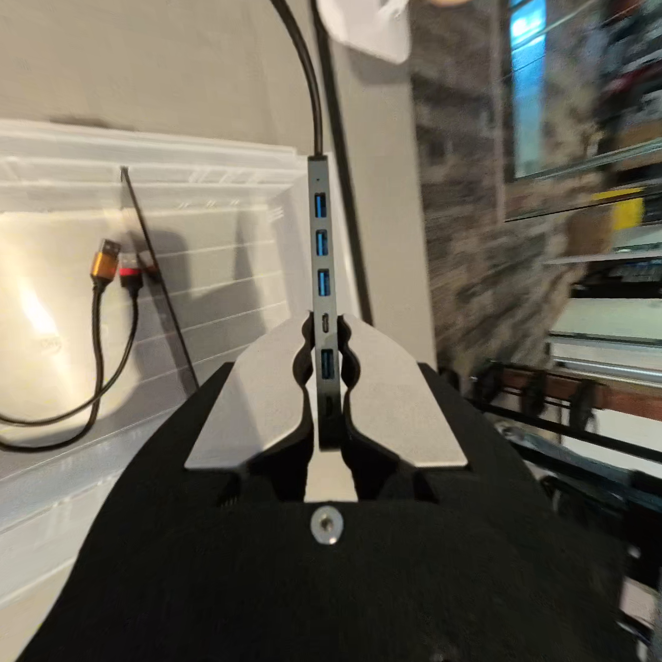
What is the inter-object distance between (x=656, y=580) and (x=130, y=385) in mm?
2964

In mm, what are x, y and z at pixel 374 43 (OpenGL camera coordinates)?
(58, 380, -368)

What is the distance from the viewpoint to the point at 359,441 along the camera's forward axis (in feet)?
0.23

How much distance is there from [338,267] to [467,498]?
0.22 meters

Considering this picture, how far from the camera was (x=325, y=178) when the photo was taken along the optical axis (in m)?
0.12

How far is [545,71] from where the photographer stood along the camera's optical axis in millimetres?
2650

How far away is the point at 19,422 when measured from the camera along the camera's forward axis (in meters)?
0.20

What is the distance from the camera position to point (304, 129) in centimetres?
32.1

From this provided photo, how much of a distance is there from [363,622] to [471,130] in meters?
2.51

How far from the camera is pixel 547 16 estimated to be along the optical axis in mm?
2586

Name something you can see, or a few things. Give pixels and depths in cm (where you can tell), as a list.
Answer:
- clear plastic bin (222, 200)
- grey USB hub (324, 297): 11.6 cm

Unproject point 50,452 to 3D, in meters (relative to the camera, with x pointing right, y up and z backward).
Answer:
(-0.214, -0.092, -0.212)

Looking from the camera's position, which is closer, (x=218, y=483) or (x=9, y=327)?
(x=218, y=483)

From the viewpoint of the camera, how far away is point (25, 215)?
192mm

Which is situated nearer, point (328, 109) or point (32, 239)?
point (32, 239)

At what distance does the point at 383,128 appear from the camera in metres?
0.40

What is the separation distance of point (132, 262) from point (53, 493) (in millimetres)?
187

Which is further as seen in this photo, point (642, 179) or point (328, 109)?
point (642, 179)
